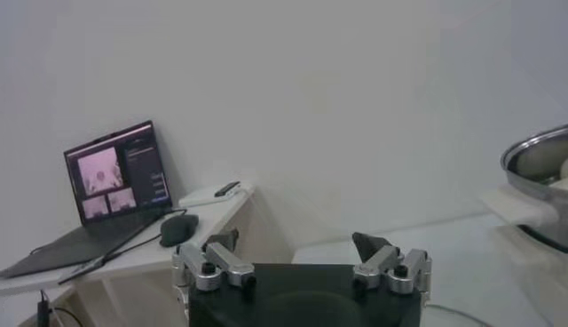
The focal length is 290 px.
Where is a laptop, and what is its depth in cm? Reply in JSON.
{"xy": [115, 168], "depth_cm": 87.6}
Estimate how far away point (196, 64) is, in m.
0.765
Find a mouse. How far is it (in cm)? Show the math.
Position in the image: (178, 227)
Opposite edges: (162, 235), (197, 223)
Size in the image = √((197 - 162)² + (235 - 223)²) = 37 px
Actual size ≈ 6.8 cm
Distance = focal length × actual size / size in the image = 290 × 6.8 / 37 = 53.3 cm
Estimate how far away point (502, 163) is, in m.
0.402
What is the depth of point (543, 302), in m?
0.381
